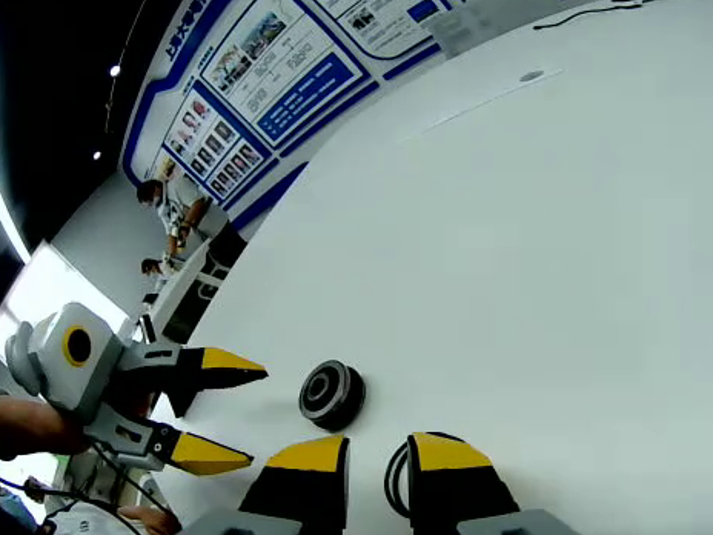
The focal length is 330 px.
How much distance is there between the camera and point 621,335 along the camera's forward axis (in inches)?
4.08

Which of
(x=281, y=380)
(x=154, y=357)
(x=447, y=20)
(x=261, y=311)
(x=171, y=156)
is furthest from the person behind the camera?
(x=171, y=156)

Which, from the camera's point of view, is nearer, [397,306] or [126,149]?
[397,306]

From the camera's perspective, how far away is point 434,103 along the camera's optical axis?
55.3cm

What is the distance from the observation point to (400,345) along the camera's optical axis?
199 millimetres

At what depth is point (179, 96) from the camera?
253.0 cm

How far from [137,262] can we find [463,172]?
4692 millimetres

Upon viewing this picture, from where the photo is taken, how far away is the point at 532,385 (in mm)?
122

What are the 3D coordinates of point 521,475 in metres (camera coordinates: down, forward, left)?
(0.082, 0.097, -0.064)

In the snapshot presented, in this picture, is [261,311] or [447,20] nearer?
[261,311]

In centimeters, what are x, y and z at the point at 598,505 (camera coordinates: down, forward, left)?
(8.3, 6.7, -8.4)

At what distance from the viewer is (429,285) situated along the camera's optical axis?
219 millimetres

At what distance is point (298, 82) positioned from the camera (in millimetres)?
2180

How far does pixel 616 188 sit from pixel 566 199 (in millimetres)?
37

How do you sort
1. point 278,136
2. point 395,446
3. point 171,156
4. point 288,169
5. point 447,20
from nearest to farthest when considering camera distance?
point 395,446 → point 447,20 → point 278,136 → point 288,169 → point 171,156

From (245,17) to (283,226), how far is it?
2.276 m

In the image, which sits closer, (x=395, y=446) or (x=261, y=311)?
(x=395, y=446)

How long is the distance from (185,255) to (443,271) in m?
2.415

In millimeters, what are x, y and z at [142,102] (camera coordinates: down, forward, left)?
(-1837, 2679, 2386)

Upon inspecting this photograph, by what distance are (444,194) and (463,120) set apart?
0.589 ft

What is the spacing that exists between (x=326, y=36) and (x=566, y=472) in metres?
2.442

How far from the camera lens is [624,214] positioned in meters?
0.137

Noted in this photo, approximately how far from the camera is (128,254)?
3.720m
